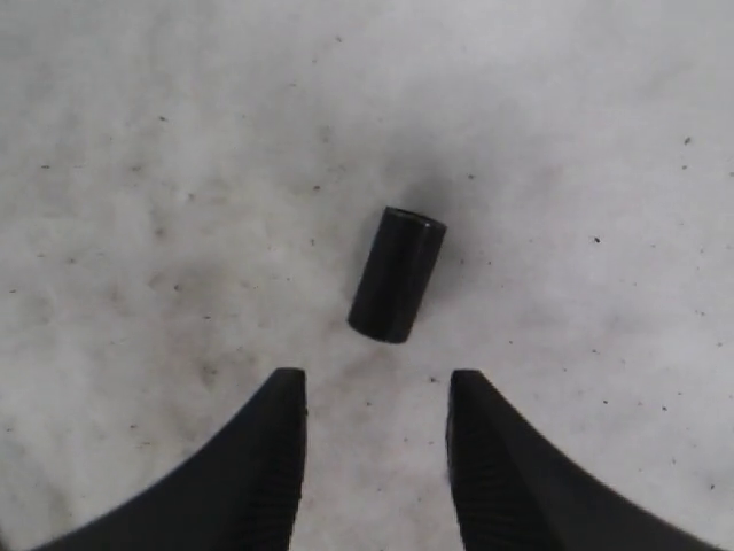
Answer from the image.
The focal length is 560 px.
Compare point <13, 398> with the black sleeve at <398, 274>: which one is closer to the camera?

The black sleeve at <398, 274> is closest.

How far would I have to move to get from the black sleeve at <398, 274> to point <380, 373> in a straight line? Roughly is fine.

The distance is about 34 mm.

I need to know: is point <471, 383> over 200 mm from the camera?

No

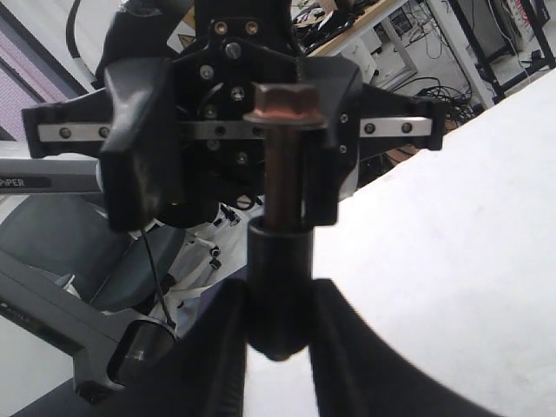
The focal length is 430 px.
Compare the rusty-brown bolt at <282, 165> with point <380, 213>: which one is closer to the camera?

The rusty-brown bolt at <282, 165> is closest.

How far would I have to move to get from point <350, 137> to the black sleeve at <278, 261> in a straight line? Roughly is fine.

The distance is about 68 mm.

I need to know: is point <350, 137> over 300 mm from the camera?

No

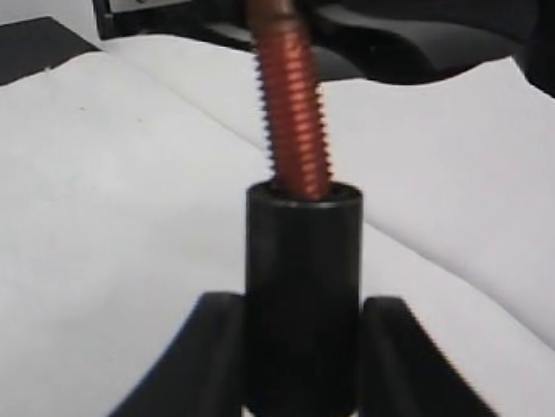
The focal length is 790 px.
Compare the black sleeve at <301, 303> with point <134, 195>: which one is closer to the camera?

The black sleeve at <301, 303> is closest.

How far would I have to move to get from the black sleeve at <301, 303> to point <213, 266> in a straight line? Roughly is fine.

The distance is about 492 mm.

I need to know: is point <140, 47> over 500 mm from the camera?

Yes

